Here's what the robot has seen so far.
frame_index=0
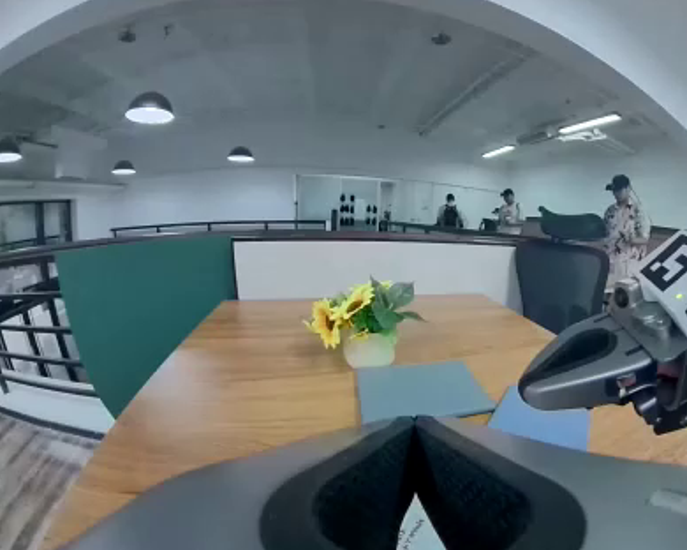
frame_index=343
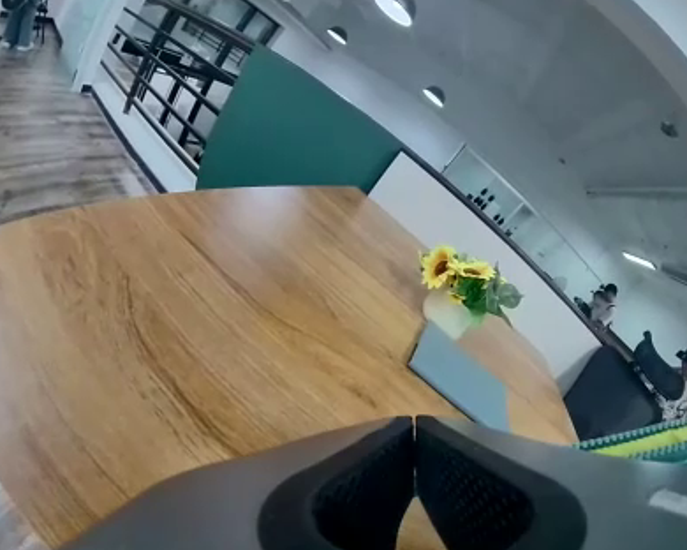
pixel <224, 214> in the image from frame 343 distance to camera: 0.4 m
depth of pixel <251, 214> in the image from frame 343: 0.4 m
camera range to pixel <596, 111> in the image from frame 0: 2.7 m
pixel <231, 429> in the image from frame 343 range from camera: 0.2 m
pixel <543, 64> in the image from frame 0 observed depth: 2.2 m
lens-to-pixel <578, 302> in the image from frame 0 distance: 0.9 m
